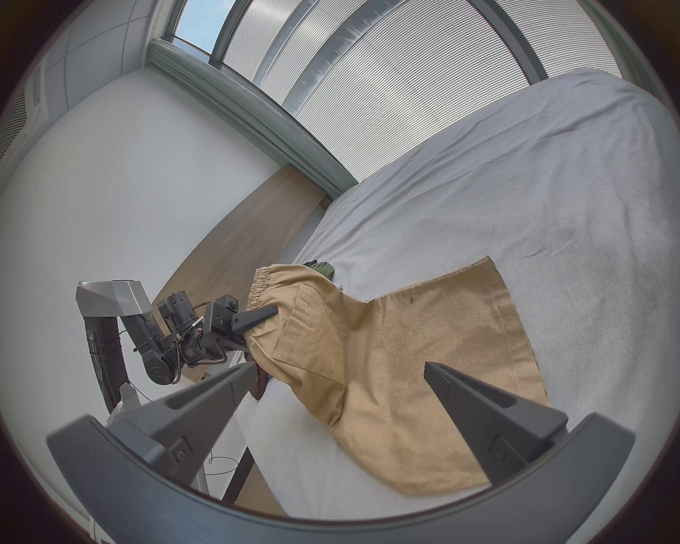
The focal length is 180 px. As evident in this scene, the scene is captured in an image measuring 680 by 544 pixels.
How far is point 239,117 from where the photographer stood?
100.0 cm

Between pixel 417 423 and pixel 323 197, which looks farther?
pixel 323 197

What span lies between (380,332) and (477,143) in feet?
2.062

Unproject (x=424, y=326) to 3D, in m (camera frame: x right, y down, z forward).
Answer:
(0.122, 0.077, 0.244)

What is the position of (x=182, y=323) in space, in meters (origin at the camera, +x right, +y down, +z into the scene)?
(-0.252, 0.083, 0.234)

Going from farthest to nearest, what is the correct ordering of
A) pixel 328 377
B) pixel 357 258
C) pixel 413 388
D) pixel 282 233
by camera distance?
pixel 282 233, pixel 357 258, pixel 328 377, pixel 413 388

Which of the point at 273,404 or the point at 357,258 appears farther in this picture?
the point at 357,258

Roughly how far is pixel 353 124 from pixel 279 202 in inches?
28.47

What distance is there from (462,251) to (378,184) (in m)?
0.718

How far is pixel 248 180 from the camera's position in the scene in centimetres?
111.8

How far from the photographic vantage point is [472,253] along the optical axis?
0.810ft

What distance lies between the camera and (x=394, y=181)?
2.362 feet

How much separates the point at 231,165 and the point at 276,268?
124.6 centimetres

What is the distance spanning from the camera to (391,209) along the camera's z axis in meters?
0.551

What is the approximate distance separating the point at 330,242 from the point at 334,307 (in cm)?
49.1

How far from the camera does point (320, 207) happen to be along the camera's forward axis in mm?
1394

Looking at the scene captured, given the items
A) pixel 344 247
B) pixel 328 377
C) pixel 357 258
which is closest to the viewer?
pixel 328 377

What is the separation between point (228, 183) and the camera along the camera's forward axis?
1.025 meters

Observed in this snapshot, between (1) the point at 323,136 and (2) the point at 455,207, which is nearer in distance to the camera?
(2) the point at 455,207

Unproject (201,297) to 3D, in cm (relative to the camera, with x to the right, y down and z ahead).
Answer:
(-68.4, 12.5, 77.6)

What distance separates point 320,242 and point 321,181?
67.8cm

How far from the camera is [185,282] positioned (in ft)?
2.449

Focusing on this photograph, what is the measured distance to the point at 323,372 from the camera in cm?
23.2
